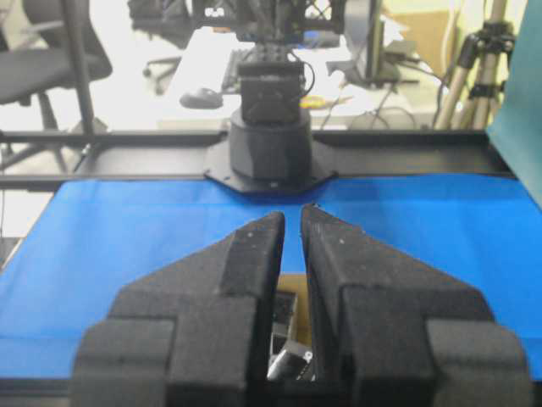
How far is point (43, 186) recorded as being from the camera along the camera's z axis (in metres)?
0.767

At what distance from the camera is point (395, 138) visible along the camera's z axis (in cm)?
86.5
